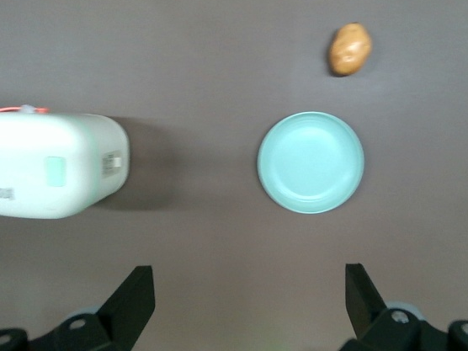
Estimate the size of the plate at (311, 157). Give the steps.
True size ≈ 20.3 cm
Opposite edges: (257, 162), (364, 162)
Size in pixels = 364 - 257 = 107 px
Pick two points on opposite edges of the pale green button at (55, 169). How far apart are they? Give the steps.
True size ≈ 4.4 cm
Opposite edges: (55, 156), (55, 186)
Size in pixels = 186 - 156 = 30 px
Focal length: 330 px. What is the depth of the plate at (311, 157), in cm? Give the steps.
Depth = focal length · true size / size in pixels = 330 · 20.3 / 107 = 62.6 cm
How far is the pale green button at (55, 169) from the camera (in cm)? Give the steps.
Depth = focal length · true size / size in pixels = 330 · 4.4 / 30 = 48.4 cm
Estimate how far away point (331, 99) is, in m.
0.633
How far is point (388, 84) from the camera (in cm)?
62.7
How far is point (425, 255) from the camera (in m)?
0.666
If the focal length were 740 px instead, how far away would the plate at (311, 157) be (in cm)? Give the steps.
Depth = focal length · true size / size in pixels = 740 · 20.3 / 107 = 140.4 cm
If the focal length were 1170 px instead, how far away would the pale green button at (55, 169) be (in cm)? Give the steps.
Depth = focal length · true size / size in pixels = 1170 · 4.4 / 30 = 171.6 cm
